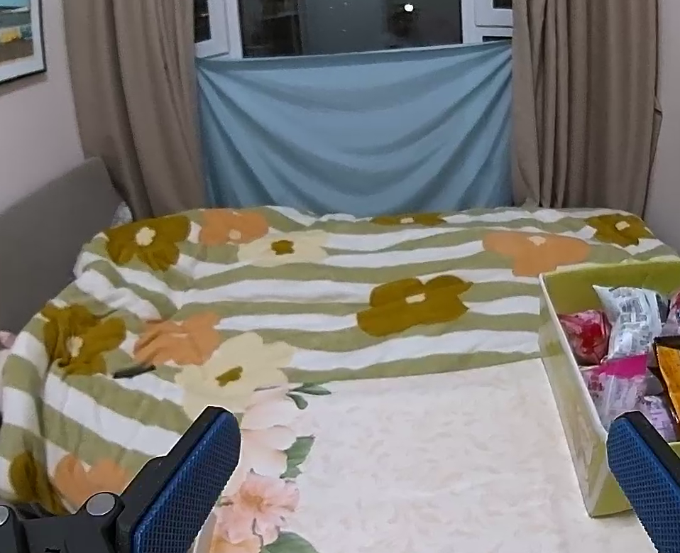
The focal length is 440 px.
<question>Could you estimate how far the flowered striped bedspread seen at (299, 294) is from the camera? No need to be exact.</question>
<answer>113 cm.</answer>
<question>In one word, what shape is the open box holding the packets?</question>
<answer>Rectangular</answer>
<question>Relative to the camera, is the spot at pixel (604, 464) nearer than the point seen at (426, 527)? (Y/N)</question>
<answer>Y.</answer>
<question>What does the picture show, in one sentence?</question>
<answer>It shows a gripper's view of a bedroom with a flowered striped bedspread, a curtained window and an open box of colorful packets.</answer>
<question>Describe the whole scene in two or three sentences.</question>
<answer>A bed with a striped, flowered bedspread stands in front of a window with brown curtains and a blue cloth hung across its lower part. A pale floral cloth or surface lies in the foreground, with an open green and white box of packaged items on the right. Two black and blue gripper fingers reach in from the bottom of the view.</answer>
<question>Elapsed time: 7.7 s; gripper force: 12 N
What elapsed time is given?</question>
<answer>The elapsed time is 7.7 s.</answer>
